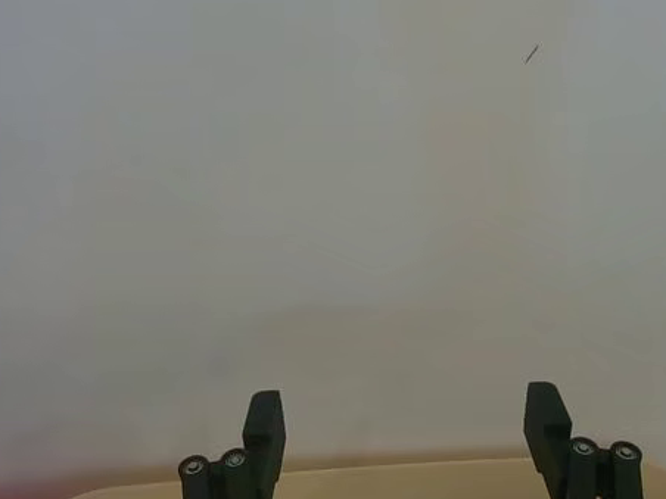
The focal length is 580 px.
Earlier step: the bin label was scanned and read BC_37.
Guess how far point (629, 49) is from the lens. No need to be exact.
18 centimeters
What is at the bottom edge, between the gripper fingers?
A tan object with a curved edge is between the fingers at the bottom.
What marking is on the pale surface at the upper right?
A short, dark slanted line.
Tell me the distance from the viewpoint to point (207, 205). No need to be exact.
20 centimeters
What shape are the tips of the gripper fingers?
They are angular and taper towards the top.
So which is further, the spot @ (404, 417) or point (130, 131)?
the spot @ (404, 417)
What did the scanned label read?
BC_37
